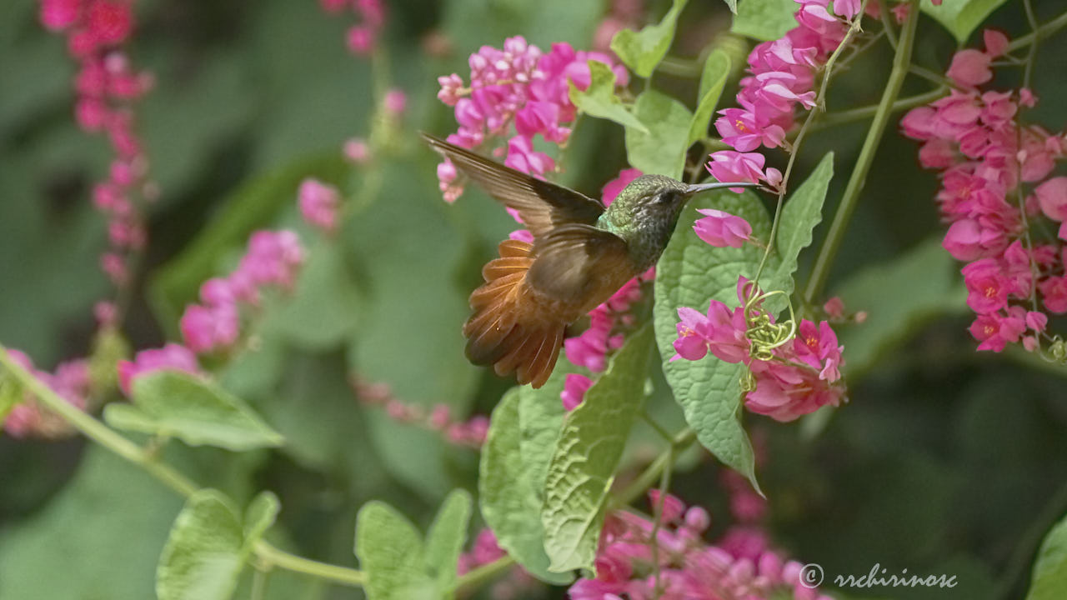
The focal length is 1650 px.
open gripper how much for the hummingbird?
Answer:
0.056 metres
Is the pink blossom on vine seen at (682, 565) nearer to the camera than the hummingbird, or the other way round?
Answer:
the hummingbird
